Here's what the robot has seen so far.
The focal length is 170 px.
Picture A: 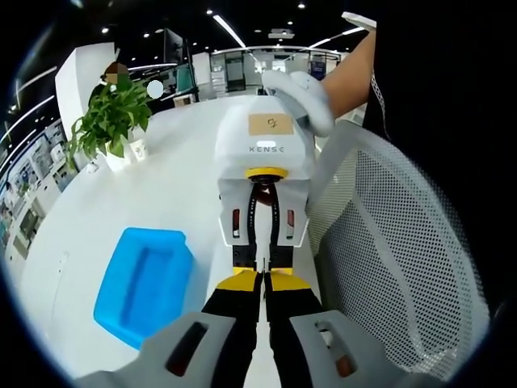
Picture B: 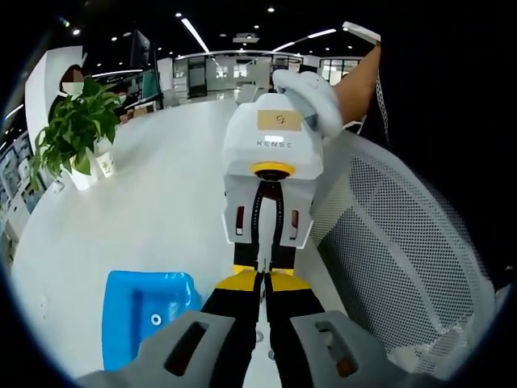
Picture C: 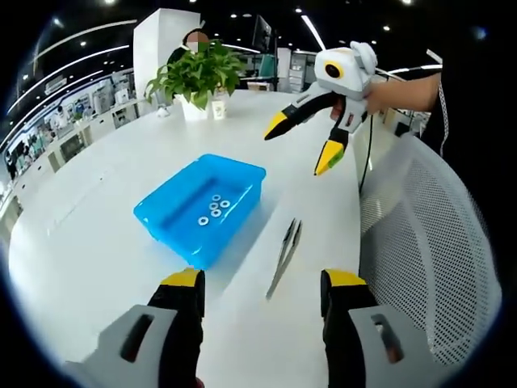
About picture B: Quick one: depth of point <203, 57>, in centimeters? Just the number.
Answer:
401.7
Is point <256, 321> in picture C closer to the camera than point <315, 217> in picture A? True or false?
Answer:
True
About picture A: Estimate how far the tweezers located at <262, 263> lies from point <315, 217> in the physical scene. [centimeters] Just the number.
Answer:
14.4
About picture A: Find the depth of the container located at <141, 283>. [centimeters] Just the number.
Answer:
18.7
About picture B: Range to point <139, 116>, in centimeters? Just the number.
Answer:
114.2
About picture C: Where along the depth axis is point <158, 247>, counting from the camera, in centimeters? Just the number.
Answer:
19.7
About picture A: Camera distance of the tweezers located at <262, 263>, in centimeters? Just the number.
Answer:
22.1
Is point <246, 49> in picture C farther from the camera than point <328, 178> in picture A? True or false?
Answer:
True
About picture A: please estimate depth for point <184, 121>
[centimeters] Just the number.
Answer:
84.7
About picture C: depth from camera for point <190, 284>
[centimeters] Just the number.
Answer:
8.3
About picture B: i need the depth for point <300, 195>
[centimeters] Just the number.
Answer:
15.1
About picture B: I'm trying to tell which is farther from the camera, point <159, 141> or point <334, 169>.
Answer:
point <159, 141>
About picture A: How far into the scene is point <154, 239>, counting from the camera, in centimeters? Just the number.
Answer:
21.4
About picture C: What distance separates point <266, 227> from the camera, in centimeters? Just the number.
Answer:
23.7
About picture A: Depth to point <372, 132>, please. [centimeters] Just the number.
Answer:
19.0
